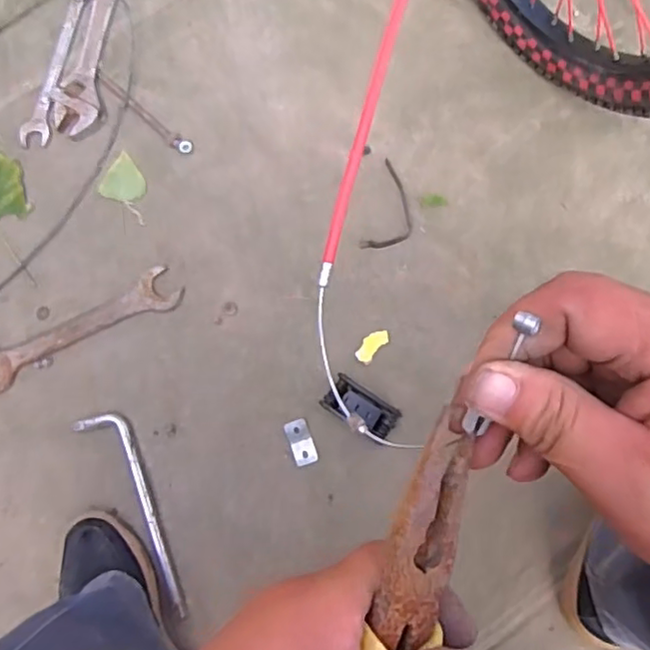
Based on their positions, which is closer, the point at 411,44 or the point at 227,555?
the point at 227,555

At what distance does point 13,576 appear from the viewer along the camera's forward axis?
2.407 ft

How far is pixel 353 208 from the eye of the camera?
2.441 feet

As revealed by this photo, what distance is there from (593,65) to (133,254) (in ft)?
1.91

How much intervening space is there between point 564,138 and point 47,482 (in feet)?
2.47

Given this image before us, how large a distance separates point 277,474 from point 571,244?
0.45 metres

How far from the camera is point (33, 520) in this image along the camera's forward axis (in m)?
0.74

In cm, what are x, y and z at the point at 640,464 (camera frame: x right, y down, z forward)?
(9.0, 4.0, 17.6)

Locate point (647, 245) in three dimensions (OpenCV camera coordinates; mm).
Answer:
(385, -95, 728)

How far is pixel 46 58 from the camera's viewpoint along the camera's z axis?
0.82 metres

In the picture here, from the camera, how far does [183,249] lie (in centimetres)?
77.2

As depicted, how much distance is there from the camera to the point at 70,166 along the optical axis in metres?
0.79

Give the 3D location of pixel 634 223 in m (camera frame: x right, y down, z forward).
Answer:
(0.372, -0.123, 0.732)

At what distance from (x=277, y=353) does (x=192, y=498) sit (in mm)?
195

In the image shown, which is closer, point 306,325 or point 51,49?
point 306,325

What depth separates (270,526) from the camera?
0.71m

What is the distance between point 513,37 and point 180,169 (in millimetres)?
447

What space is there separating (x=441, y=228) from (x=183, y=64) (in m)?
0.40

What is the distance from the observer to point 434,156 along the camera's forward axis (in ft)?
2.48

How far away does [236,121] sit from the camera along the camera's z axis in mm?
788
